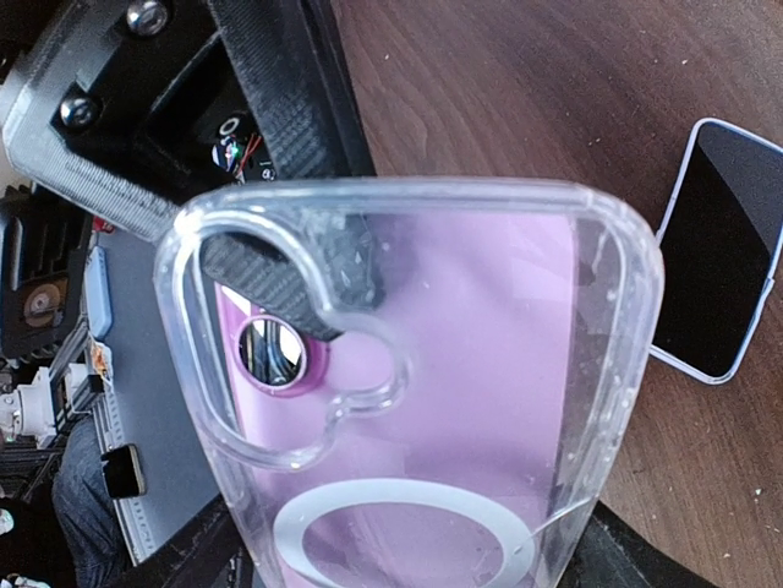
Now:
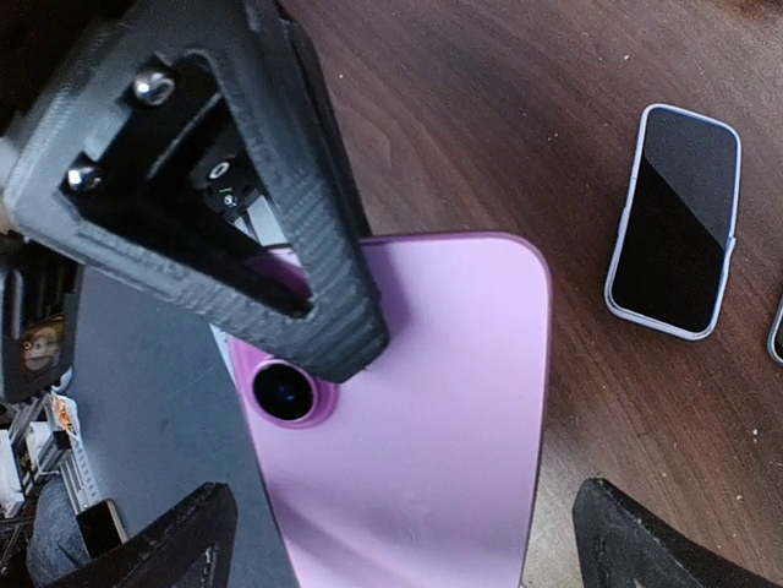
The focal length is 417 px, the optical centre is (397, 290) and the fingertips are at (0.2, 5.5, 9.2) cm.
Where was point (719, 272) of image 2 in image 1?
[751, 314]
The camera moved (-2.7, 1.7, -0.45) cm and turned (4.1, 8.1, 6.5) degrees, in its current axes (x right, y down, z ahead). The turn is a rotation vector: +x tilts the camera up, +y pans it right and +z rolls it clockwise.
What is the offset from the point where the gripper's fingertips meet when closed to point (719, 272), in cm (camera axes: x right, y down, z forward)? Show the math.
Same point in image 1: (751, 314)
Lens distortion: too large to triangulate
Depth ≈ 20.0 cm
Right of the camera ≈ 19.6 cm
Down from the camera ≈ -1.1 cm
From the fingertips = (right, down, depth) - fingertips = (19.6, -1.1, 20.0) - (0.2, 5.5, 9.2) = (19.4, -6.6, 10.8) cm
Between the fingers? no
